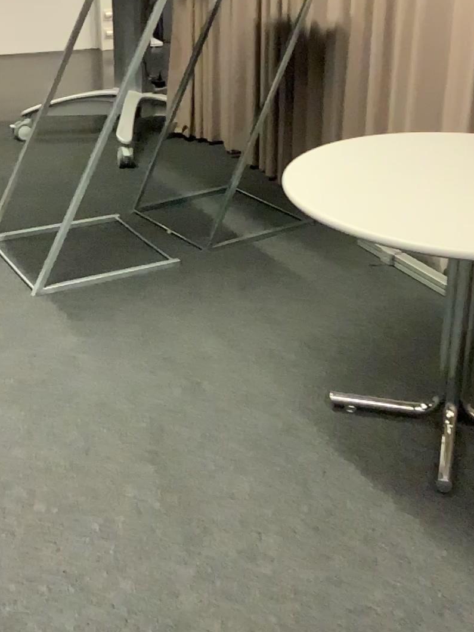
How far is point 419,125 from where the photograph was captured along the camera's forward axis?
11.7 feet

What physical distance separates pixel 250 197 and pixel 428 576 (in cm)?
252

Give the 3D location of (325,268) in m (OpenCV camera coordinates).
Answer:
(0.34, -0.18, 3.68)

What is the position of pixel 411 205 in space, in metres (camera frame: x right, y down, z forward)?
(0.42, -0.26, 2.27)

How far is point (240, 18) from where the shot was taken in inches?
188

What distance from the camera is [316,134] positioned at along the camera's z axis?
4225 millimetres

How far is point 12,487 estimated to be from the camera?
2.44m

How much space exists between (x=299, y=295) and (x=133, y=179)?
134 cm

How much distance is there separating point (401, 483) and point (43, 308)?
1.47m

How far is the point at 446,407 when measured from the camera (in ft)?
8.64

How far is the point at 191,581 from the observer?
2.15 m

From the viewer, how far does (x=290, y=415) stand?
109 inches

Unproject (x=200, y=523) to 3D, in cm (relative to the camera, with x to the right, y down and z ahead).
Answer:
(-9, 49, 233)

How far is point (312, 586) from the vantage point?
2.14m

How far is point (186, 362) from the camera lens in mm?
3049

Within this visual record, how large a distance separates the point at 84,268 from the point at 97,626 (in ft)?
6.15
